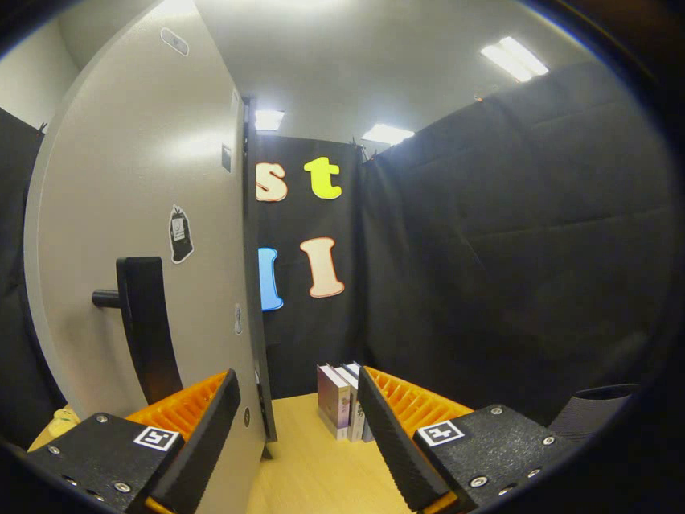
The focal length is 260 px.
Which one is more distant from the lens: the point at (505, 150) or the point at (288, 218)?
point at (288, 218)

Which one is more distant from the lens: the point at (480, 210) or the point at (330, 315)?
point at (330, 315)

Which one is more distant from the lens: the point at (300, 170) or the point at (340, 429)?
point at (300, 170)

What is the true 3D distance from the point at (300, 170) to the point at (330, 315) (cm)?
76.2

